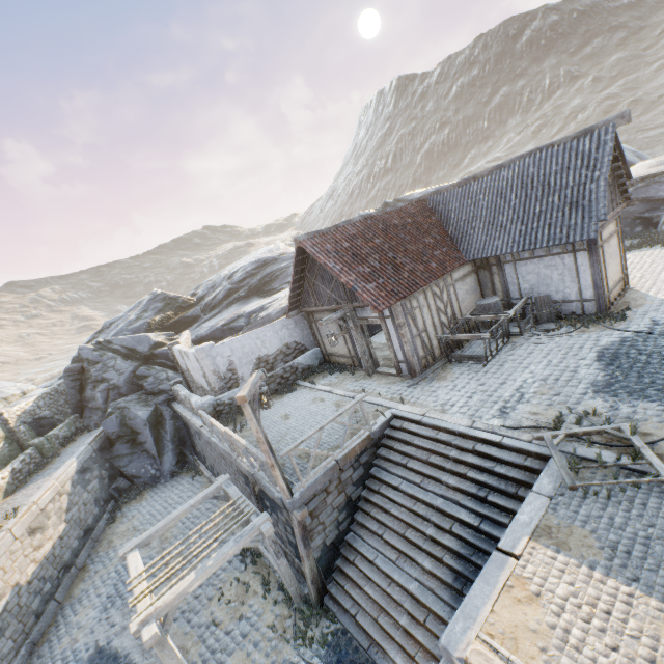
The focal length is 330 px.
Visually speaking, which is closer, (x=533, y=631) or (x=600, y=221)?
(x=533, y=631)

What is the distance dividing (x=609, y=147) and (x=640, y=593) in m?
11.8

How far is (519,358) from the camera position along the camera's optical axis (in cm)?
1080

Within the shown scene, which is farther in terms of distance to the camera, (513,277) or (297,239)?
(513,277)

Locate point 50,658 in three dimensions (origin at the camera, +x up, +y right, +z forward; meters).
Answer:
(-10.00, -8.63, 10.17)

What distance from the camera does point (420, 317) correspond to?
11938 millimetres

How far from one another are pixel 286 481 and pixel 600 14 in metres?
116

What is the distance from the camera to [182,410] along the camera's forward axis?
57.5 ft

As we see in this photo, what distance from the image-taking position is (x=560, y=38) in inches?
2990

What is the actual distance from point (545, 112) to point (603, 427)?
84.8m

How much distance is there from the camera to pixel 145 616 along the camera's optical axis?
673 cm

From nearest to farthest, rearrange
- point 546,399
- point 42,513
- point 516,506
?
point 516,506
point 546,399
point 42,513

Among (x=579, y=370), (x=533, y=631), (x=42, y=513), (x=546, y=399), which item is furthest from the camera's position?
(x=42, y=513)

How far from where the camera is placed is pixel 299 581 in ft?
30.6

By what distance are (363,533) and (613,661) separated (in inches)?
233

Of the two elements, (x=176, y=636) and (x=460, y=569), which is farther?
(x=176, y=636)

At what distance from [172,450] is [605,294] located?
2077 cm

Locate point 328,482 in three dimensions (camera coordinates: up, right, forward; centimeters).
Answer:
(-406, -10, 894)

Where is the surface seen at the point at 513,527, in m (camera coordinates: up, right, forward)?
(-3.35, 3.10, 5.68)

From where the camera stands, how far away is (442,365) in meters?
12.1

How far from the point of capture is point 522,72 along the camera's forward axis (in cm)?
7925

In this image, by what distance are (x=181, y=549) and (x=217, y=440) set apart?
443 cm

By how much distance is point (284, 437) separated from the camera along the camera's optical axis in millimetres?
11195
